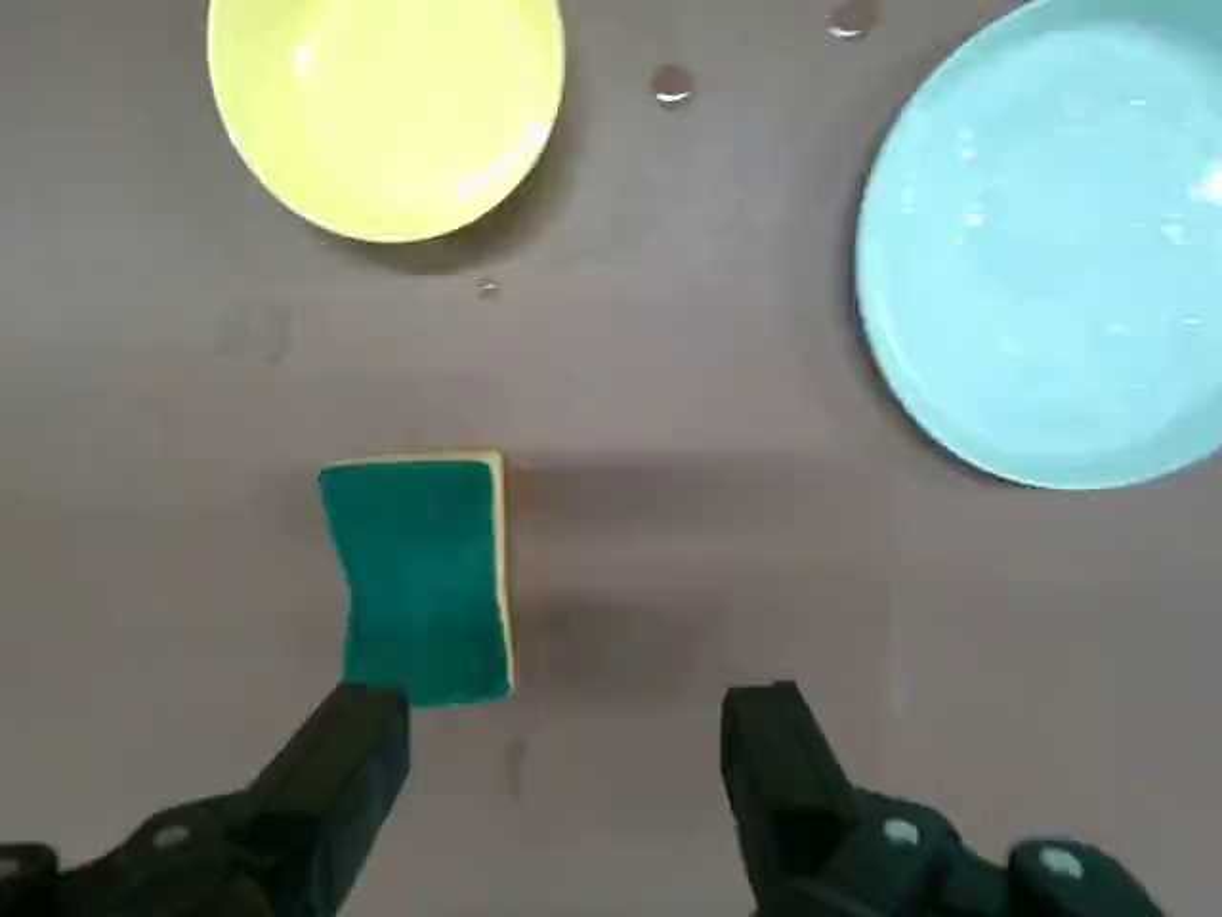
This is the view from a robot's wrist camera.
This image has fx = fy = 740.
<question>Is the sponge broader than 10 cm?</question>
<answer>No.</answer>
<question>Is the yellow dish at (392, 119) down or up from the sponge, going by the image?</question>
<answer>Up.</answer>
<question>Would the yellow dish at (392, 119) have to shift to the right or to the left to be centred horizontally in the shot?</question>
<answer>Right.</answer>
